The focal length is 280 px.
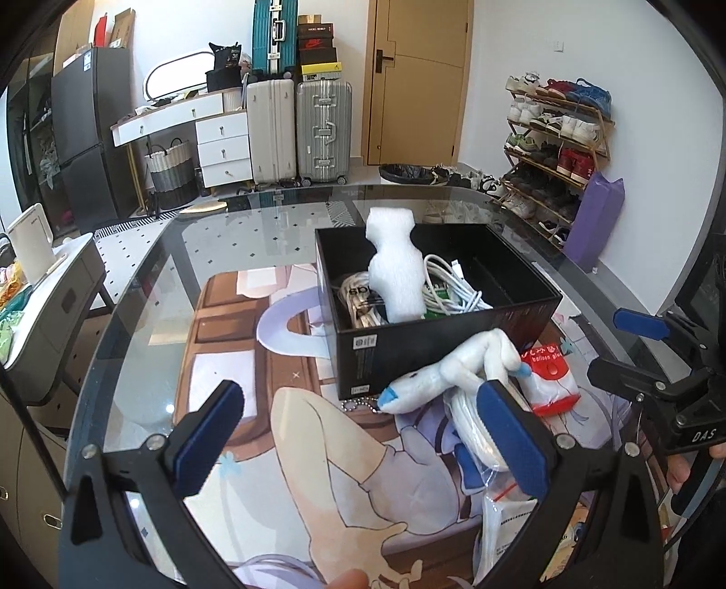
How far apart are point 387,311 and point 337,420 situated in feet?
0.279

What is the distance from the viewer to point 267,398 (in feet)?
0.618

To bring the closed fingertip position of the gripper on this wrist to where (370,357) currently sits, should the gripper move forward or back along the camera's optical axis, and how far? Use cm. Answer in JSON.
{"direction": "forward", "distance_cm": 3.2}

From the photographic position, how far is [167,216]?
1.470 metres

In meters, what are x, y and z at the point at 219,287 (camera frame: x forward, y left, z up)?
(0.279, 0.156, 0.016)

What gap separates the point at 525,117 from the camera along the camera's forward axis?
114.0 centimetres

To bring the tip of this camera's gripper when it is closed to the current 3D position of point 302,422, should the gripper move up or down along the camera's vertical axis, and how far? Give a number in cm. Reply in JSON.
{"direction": "down", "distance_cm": 4.9}

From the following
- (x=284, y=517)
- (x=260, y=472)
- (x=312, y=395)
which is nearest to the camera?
(x=284, y=517)

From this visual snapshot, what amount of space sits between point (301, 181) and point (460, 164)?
5.036ft

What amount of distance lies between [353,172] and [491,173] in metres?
1.147

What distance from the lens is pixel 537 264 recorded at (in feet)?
1.155

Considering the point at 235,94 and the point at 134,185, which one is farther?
the point at 134,185

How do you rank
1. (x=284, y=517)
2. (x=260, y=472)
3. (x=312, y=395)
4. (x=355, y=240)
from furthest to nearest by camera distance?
1. (x=355, y=240)
2. (x=312, y=395)
3. (x=260, y=472)
4. (x=284, y=517)

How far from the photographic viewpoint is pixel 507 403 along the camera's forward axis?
8.5 centimetres

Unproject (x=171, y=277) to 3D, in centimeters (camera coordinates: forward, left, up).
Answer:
(29.6, 24.3, 3.1)

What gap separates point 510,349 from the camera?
145 millimetres

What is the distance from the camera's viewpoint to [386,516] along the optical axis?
0.130m

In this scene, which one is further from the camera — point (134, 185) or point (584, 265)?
point (134, 185)

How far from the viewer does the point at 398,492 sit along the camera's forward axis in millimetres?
143

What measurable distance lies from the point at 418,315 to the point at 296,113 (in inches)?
69.60

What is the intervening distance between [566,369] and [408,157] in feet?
8.190

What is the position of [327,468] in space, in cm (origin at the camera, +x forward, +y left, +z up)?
(15.4, 2.1, -10.7)

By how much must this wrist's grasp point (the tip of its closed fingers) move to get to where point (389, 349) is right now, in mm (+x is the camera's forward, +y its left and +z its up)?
(30, -17, 7)

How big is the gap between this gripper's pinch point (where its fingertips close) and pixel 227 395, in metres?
0.064

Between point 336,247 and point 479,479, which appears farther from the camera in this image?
point 336,247

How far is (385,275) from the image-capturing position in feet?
0.643

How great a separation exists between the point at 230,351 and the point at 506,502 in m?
0.234
